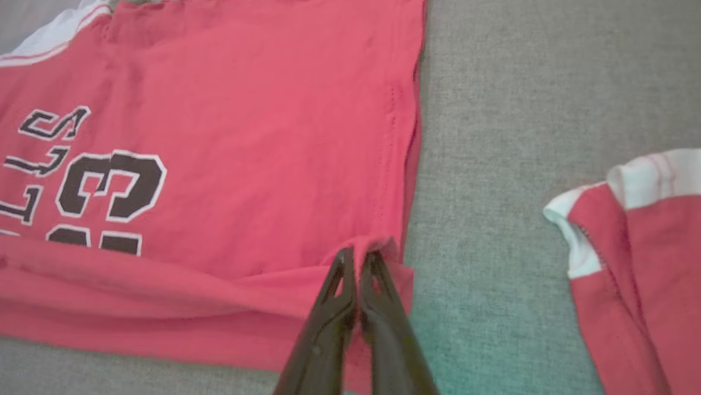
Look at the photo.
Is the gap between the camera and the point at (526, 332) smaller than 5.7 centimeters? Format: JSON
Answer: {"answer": false}
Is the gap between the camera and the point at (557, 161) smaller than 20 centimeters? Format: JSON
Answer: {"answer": true}
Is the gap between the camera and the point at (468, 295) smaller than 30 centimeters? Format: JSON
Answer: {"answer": true}
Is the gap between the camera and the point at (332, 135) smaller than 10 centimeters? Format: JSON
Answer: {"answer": false}
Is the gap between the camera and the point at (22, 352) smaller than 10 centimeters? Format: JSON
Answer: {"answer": false}
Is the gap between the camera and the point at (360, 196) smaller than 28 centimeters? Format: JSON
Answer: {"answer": true}
